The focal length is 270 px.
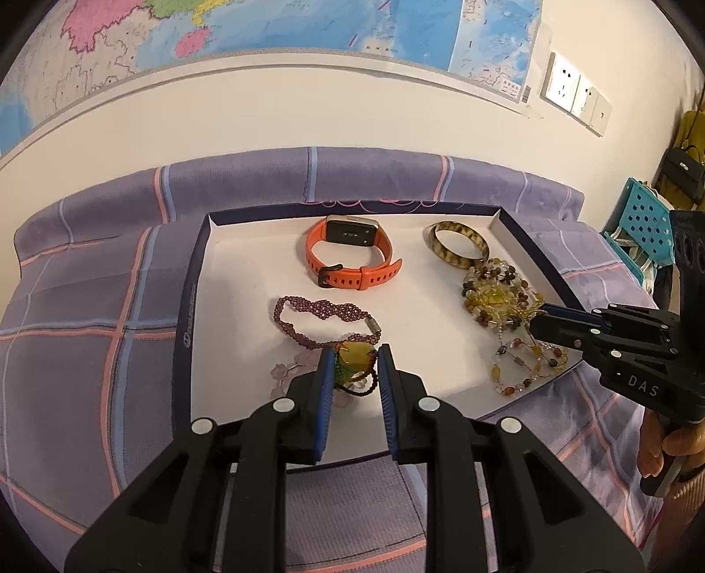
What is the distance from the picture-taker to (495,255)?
0.248 meters

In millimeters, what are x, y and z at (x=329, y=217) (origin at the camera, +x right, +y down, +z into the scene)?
(-19, -53, 209)

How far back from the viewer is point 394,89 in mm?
239

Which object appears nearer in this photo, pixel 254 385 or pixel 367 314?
pixel 254 385

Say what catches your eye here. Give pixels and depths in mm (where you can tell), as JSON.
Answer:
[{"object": "teal perforated basket", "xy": [639, 221]}, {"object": "white-lined box lid tray", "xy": [229, 282], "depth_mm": 181}, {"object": "purple beaded bracelet", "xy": [323, 314]}, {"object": "amber bead necklace", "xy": [498, 304]}, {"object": "tortoiseshell bangle", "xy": [458, 249]}, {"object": "orange watch", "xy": [353, 260]}]

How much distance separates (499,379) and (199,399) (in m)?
0.188

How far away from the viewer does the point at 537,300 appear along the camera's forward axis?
210 mm

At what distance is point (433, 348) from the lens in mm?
170

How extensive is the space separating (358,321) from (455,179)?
25.1 centimetres

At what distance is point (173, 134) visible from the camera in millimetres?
205

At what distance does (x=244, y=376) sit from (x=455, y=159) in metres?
0.339

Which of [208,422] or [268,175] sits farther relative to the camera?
[268,175]

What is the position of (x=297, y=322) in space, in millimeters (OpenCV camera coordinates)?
(-36, 24, 168)

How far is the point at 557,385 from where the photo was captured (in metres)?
0.156

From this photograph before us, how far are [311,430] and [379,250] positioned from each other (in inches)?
6.77

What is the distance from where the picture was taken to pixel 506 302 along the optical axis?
0.650ft

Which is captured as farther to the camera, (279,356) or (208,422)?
(279,356)

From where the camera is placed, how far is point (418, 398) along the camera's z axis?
0.276 ft
